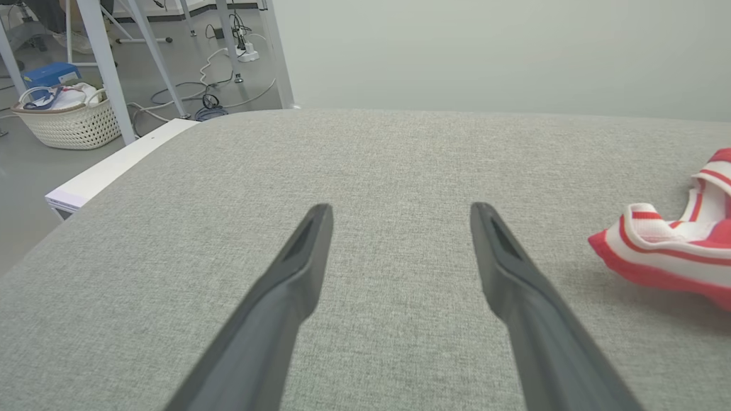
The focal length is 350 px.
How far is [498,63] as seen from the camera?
1.855ft

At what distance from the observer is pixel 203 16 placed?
8.739ft

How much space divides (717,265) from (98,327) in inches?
12.66

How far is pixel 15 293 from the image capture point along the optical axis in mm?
245

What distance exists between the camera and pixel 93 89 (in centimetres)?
121.8

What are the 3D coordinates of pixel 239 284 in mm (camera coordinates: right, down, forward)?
(-77, 48, 219)

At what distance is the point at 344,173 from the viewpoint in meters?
0.294

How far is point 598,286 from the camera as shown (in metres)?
0.187

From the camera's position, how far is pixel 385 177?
0.927 feet

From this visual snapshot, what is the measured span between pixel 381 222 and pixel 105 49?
1.010 m

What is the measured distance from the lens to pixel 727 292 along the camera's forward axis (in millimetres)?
139

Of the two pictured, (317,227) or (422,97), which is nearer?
(317,227)

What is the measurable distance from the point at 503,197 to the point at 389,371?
0.490ft

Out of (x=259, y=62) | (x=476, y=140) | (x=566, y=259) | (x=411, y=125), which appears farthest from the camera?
(x=259, y=62)

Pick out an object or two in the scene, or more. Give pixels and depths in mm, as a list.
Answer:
- basket (71, 124): 1105 mm

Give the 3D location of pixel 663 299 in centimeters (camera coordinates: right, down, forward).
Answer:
(16.2, 5.2, 17.7)

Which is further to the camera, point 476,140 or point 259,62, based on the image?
point 259,62

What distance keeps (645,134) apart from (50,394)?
484 mm
